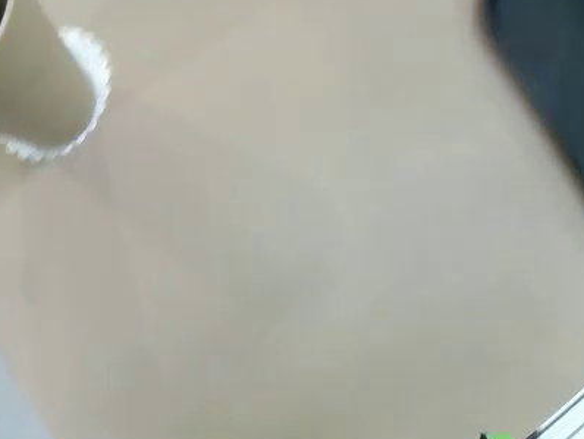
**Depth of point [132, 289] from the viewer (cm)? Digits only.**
34.7

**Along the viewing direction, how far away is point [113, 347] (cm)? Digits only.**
34.5

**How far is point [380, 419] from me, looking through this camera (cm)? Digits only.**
34.3

